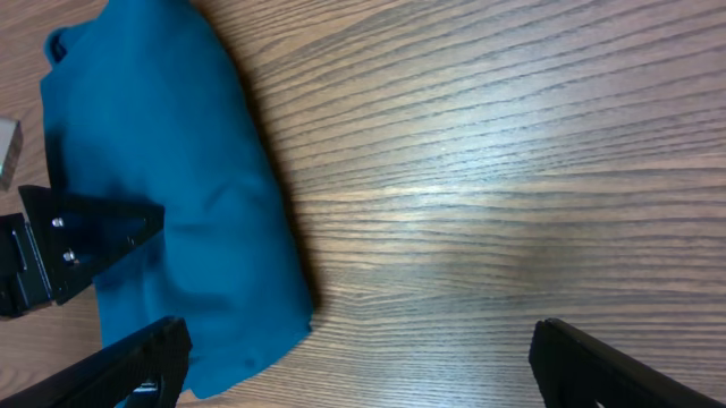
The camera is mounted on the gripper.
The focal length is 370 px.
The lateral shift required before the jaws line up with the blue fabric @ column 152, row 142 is 147 millimeters to the left.
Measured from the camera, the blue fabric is 257 millimeters away.
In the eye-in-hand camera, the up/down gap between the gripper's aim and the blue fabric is 3 millimeters up.
